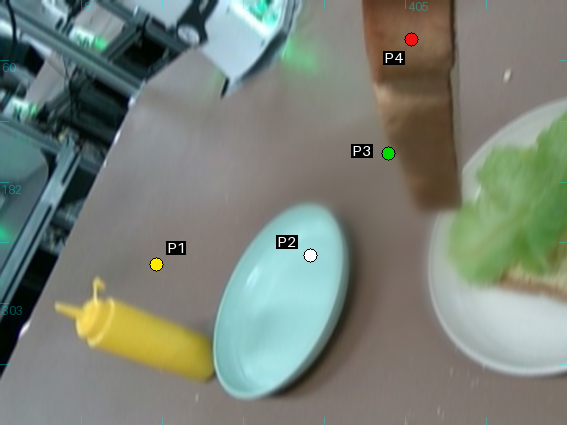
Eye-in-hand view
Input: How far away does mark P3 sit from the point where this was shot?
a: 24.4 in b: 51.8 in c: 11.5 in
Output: a
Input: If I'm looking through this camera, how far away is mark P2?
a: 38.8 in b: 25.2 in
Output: b
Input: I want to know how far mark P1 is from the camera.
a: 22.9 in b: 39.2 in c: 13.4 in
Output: b
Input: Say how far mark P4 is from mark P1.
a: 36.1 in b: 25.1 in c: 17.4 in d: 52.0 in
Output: a
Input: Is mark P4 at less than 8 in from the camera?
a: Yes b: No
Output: a
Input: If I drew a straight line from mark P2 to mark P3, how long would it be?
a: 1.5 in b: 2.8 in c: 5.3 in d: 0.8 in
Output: c
